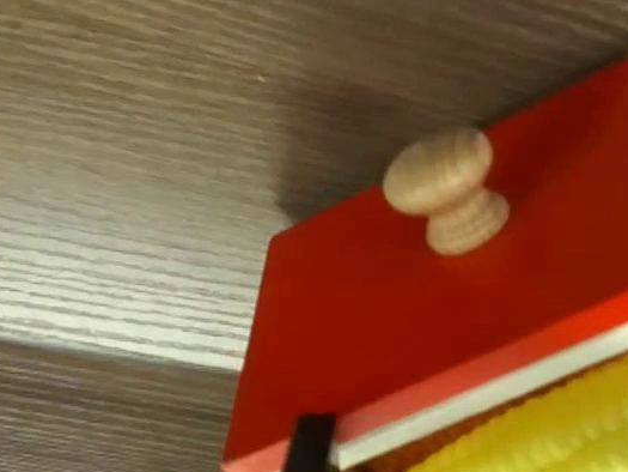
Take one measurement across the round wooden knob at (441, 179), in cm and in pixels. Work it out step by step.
True size ≈ 2.4 cm
Endpoints: (426, 138), (467, 251)
Size in pixels = √((467 − 426)² + (251 − 138)²) = 120 px
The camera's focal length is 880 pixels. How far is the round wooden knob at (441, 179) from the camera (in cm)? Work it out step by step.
Depth = focal length × true size ÷ size in pixels = 880 × 2.4 ÷ 120 = 17.6 cm
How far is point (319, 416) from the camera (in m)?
0.15
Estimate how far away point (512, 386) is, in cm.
15.4
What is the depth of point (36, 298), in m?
0.26
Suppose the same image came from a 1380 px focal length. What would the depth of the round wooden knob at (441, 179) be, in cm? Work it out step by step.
Depth = focal length × true size ÷ size in pixels = 1380 × 2.4 ÷ 120 = 27.6 cm
